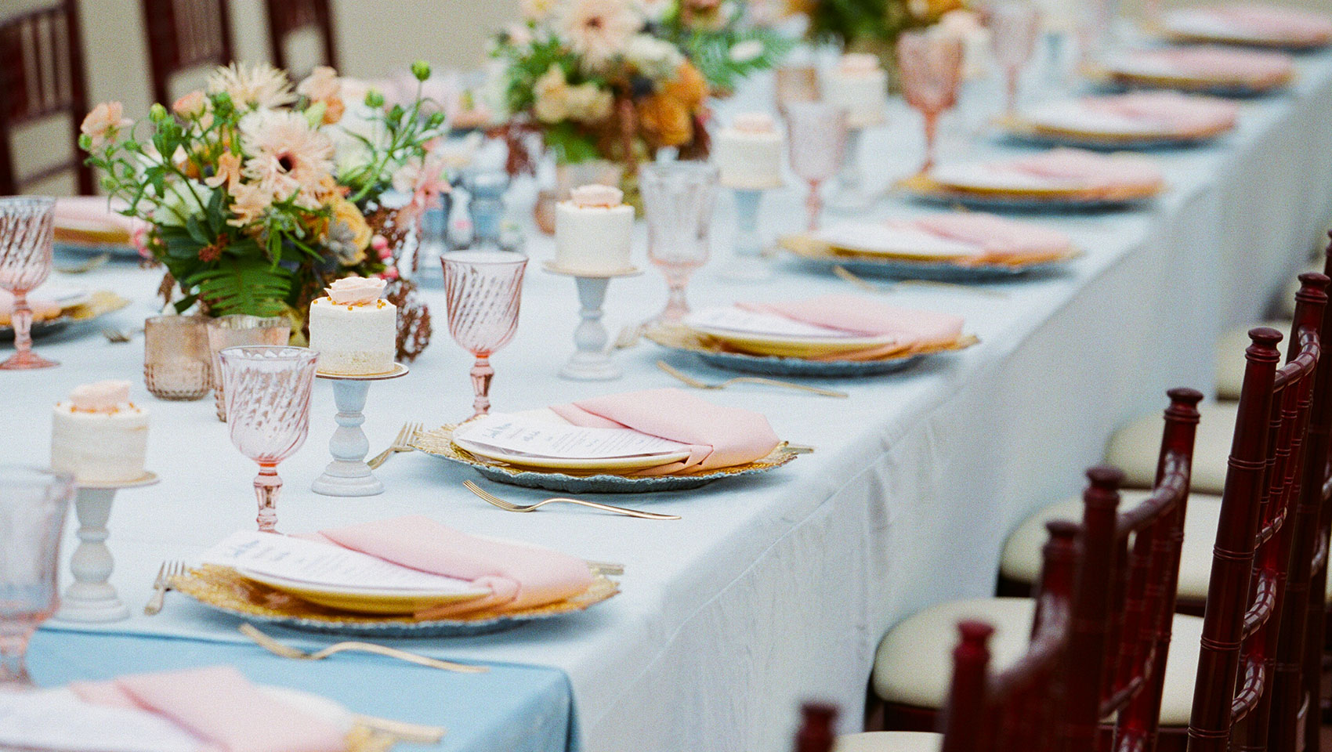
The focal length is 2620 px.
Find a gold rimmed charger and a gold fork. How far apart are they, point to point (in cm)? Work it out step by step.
Gold rimmed charger: at (363, 624), depth ~ 190.1 cm
Gold fork: at (355, 648), depth ~ 190.2 cm
Gap across the image ~ 1.8 cm
Depth gap = 190.2 - 190.1 = 0.1 cm
Total distance = sqrt(gap across the image**2 + depth gap**2) = sqrt(1.8**2 + 0.1**2) = 1.8 cm
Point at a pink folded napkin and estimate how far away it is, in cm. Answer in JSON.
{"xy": [469, 563], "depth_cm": 195.5}
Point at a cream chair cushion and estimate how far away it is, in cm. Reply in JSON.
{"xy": [1011, 622], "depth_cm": 275.5}
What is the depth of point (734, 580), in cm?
217.9
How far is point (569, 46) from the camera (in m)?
3.484
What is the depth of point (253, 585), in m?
1.974
